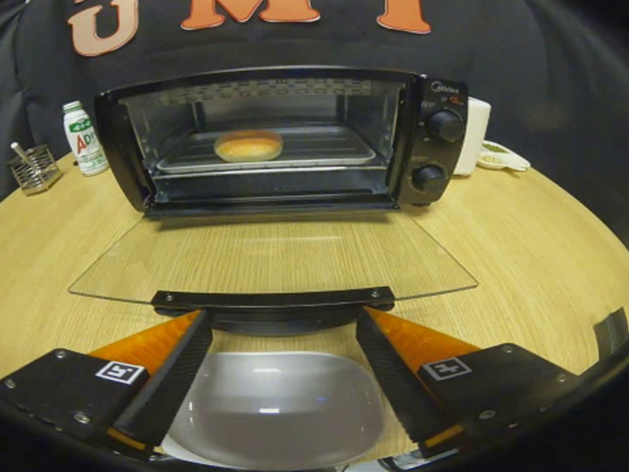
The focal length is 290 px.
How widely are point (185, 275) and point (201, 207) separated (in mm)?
92

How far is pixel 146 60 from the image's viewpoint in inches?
23.91

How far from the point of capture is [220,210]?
0.969 ft

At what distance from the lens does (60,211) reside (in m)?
0.342

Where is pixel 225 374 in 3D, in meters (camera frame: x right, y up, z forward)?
(-0.054, -0.105, 0.161)

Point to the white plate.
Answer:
[276, 407]

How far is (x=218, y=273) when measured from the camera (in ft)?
0.839

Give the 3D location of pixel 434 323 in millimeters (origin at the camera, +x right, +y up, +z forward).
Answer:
(97, -80, 205)

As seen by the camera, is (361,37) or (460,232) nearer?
(460,232)

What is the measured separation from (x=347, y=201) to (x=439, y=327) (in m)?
0.179

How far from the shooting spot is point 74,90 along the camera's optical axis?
2.023ft

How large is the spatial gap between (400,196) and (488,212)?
6.23 inches

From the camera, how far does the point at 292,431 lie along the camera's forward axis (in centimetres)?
13.0

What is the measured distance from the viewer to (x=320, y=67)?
20.7 cm

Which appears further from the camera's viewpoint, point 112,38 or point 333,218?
point 112,38

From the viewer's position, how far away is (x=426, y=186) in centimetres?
29.4

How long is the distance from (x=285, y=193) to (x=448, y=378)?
27.0 centimetres

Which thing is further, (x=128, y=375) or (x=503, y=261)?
(x=503, y=261)
